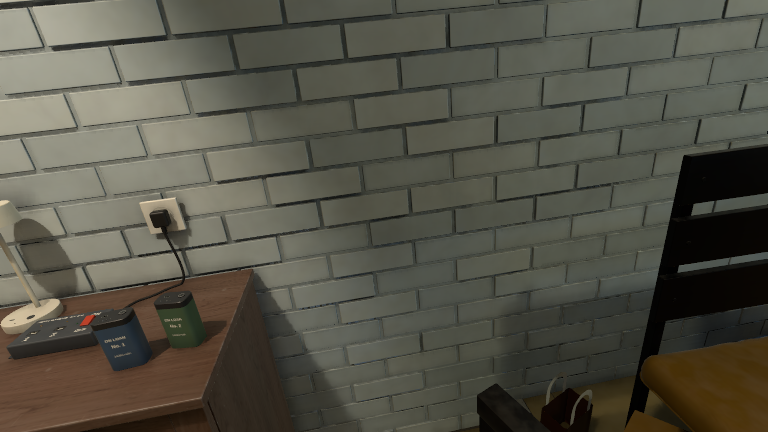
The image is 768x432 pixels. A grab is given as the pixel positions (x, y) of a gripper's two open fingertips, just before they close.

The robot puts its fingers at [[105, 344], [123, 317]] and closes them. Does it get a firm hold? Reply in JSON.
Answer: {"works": true}

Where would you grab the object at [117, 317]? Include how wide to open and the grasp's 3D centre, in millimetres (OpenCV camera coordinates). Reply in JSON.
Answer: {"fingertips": [[92, 342], [141, 317]], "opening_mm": 75, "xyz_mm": [-471, 201, 629]}

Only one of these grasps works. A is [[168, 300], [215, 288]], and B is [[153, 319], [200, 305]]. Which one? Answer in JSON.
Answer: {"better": "B", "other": "misses"}

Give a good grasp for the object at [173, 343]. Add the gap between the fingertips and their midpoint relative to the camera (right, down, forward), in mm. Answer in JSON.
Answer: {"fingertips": [[155, 324], [197, 297]], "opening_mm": 85, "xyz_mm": [-386, 177, 664]}

